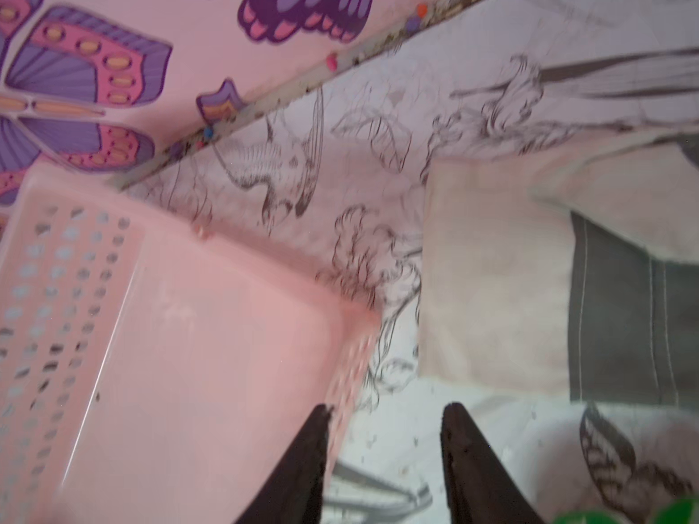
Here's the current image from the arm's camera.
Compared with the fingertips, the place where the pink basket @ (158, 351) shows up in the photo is higher.
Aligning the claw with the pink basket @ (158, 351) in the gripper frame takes 0.198 meters left and 0.099 meters down.
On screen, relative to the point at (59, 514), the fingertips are higher.
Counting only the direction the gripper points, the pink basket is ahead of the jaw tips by 0.131 meters.
